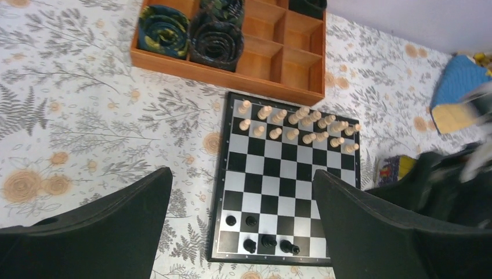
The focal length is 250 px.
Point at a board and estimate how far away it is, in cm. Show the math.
Location: (268, 167)
Edge pixels: (277, 264), (297, 107)
Apparent span = √((297 − 277)² + (264 − 107)²) = 158 px
Actual span ≈ 28.0 cm
Distance = focal length × actual span / apparent span = 250 × 28.0 / 158 = 44.3 cm
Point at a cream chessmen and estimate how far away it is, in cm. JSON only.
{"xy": [353, 129], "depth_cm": 48.1}
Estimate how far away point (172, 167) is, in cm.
40.7
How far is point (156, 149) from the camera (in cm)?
40.5
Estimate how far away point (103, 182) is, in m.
0.372
